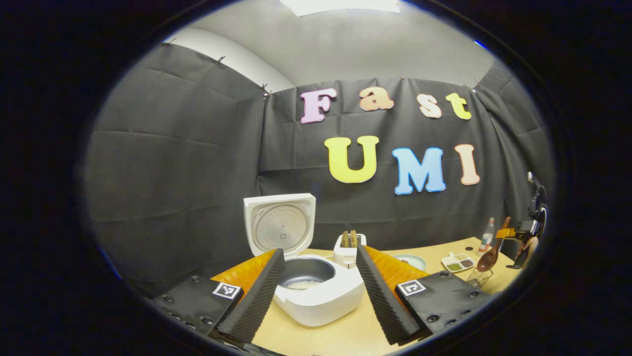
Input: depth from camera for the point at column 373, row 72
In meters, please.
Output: 1.970
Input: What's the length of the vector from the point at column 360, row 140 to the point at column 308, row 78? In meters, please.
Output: 2.549
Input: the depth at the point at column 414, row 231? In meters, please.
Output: 0.805
